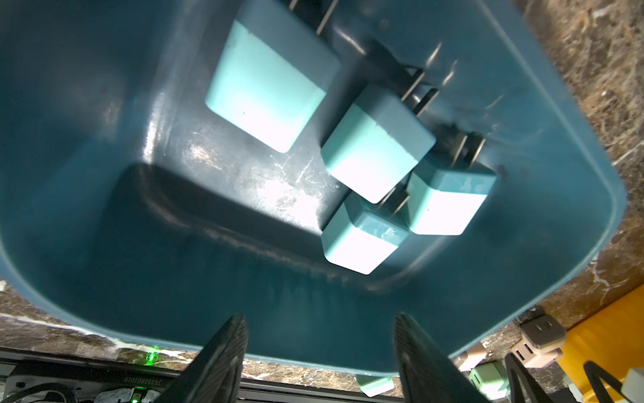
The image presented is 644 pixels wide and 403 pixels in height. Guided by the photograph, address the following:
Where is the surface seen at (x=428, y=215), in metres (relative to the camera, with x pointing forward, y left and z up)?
(0.137, -0.067, -0.010)

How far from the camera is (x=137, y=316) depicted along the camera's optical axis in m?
0.101

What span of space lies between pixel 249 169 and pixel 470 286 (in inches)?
6.76

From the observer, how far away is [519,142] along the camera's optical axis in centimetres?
11.0

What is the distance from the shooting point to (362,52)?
0.364 ft

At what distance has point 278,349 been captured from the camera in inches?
5.05

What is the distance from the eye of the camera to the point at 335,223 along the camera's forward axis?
14.9 cm

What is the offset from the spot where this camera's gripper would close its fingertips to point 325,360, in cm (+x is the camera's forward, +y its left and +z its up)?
(4.4, -0.4, -4.4)

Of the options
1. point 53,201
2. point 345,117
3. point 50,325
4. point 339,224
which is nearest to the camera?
point 53,201

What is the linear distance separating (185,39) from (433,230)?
164 millimetres

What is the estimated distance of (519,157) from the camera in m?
0.128

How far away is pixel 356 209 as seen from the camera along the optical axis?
135mm

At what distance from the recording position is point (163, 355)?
0.221 m

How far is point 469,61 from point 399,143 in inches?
1.55

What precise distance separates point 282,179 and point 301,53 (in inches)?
2.77

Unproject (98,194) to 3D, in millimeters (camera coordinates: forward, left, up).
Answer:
(102, 99, 1)

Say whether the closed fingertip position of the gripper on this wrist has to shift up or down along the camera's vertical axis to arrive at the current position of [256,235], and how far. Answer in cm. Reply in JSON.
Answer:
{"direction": "up", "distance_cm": 2.5}

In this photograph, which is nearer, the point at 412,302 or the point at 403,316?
the point at 403,316

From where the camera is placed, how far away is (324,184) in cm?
14.6

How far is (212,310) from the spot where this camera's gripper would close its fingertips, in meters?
0.063

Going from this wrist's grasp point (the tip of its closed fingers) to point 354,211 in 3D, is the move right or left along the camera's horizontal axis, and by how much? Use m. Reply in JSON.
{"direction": "right", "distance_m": 0.022}

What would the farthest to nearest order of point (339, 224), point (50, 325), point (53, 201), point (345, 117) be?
1. point (50, 325)
2. point (339, 224)
3. point (345, 117)
4. point (53, 201)

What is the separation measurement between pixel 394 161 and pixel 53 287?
0.147 metres

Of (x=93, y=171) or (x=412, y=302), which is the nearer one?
(x=93, y=171)

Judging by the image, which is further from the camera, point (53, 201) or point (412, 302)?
point (412, 302)

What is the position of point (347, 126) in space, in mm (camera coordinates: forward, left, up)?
(112, -15, 33)

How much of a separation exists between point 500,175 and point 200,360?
19.3 centimetres
